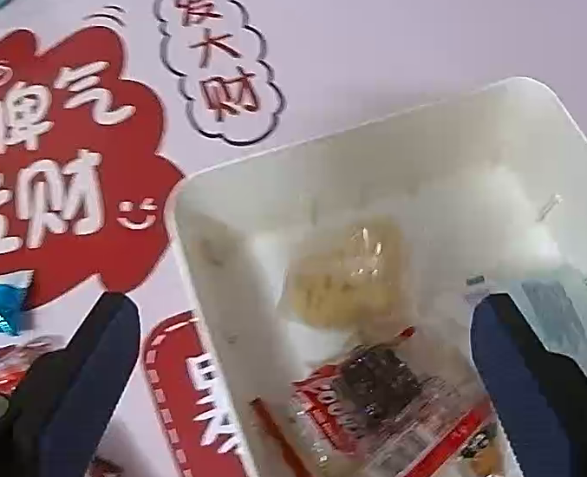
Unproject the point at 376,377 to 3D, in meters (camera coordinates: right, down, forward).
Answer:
(0.045, 0.078, 0.287)

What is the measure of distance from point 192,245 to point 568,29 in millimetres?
414

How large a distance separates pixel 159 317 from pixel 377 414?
150 mm

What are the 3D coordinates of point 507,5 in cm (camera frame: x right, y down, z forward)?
(21.3, -22.3, 45.9)

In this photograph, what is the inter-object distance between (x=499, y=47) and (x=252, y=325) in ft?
1.068

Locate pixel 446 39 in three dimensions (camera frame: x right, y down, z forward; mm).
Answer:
(137, -174, 438)

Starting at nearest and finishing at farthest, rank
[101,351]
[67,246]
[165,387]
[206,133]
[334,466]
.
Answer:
[101,351]
[334,466]
[165,387]
[67,246]
[206,133]

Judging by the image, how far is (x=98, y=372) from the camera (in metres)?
0.097

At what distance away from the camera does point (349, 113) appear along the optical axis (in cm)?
40.4

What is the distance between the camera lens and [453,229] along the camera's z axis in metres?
0.356

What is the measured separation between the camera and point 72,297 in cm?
34.1

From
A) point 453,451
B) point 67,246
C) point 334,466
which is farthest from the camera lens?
point 67,246

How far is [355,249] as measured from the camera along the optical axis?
1.097 ft

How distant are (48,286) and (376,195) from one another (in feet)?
0.775

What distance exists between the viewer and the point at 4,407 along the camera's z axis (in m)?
0.078

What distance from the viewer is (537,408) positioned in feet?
0.277

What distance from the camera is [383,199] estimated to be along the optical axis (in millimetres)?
362

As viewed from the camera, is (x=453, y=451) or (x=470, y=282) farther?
(x=470, y=282)

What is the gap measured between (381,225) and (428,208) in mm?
38

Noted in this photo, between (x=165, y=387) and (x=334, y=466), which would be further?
(x=165, y=387)

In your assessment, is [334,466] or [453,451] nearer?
[453,451]

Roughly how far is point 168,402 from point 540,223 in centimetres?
27.8

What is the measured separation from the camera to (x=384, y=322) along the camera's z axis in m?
0.320
